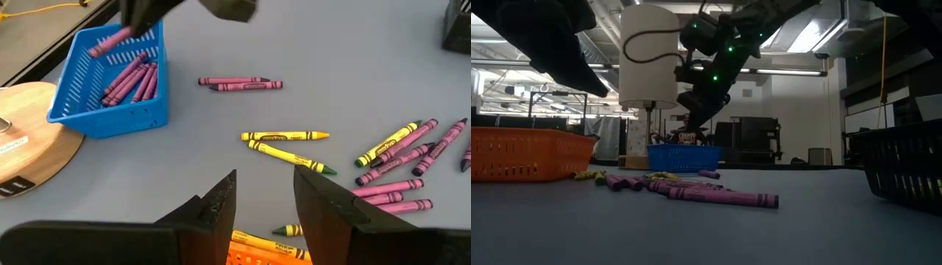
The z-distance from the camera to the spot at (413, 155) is twenty-two centimetres.
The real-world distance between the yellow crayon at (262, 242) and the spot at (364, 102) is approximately nineteen centimetres.
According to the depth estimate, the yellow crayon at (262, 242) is twenty centimetres from the camera.
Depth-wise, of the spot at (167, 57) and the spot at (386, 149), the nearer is the spot at (386, 149).
